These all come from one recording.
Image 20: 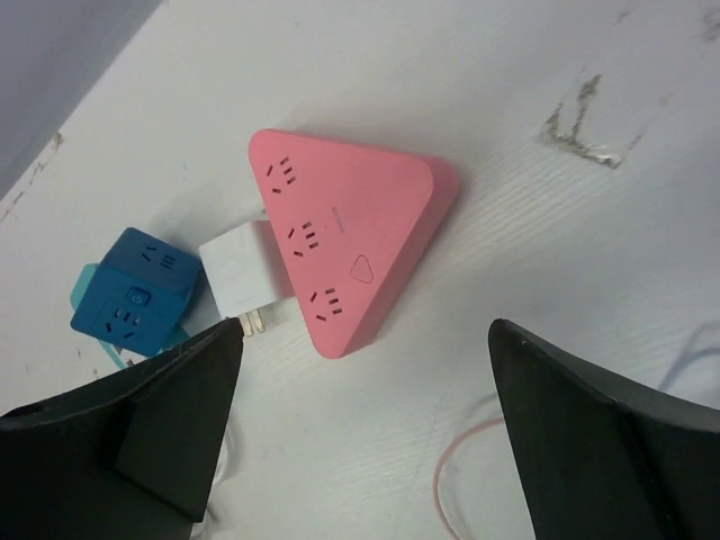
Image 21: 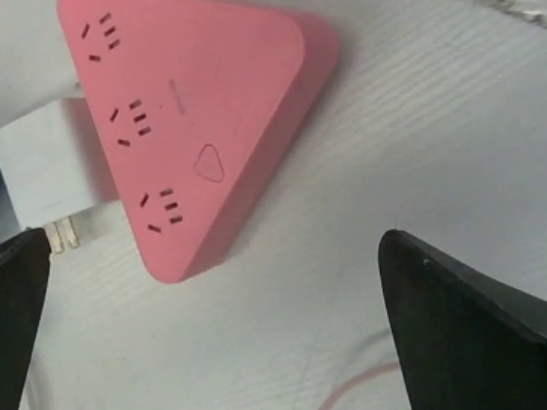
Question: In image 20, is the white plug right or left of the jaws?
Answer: left

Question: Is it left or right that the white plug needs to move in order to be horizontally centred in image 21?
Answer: right

